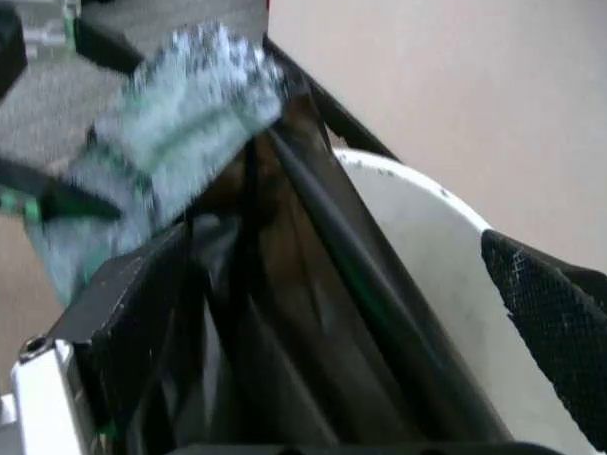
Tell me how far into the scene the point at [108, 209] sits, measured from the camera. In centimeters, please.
17.3 cm
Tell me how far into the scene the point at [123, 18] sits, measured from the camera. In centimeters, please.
76.9 cm
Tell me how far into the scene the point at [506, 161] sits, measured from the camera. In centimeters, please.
49.1 cm
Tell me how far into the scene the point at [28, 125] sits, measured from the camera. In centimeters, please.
55.6 cm
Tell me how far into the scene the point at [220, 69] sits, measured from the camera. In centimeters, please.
15.3 cm
